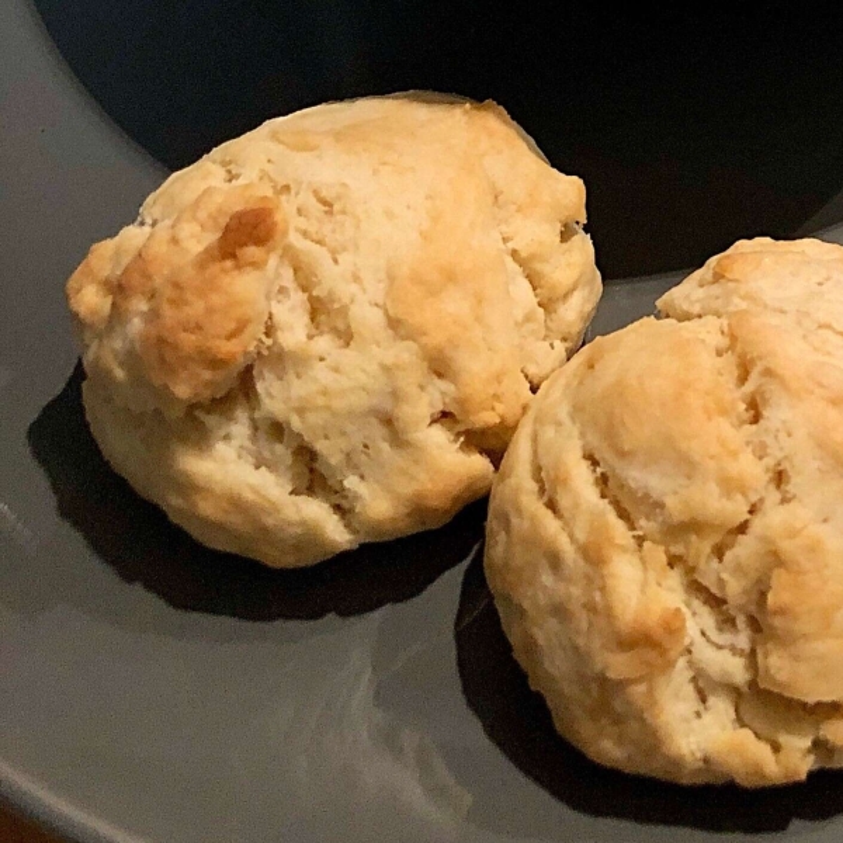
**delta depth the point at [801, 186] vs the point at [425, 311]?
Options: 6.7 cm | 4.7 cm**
4.7 cm

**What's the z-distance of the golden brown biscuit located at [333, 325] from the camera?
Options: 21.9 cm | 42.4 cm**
21.9 cm

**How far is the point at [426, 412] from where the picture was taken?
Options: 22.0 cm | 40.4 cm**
22.0 cm

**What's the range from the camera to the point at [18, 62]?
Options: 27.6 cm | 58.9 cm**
27.6 cm

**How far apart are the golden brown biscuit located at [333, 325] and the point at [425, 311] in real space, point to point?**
1.1 cm

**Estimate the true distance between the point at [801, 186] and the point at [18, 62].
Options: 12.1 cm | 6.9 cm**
12.1 cm

